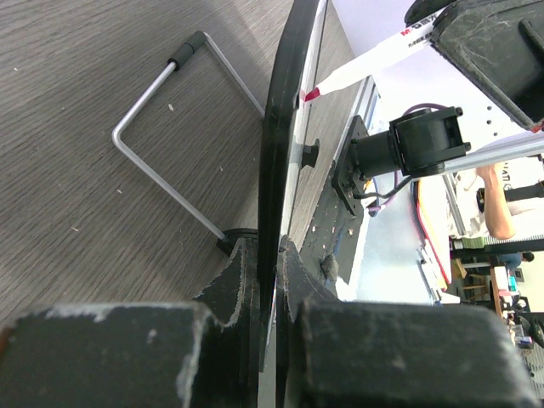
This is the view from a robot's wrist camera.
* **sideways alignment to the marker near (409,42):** 6 centimetres to the right
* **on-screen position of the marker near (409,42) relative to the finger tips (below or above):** above
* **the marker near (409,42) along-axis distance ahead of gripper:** 5 centimetres
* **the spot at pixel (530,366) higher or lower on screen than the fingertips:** lower
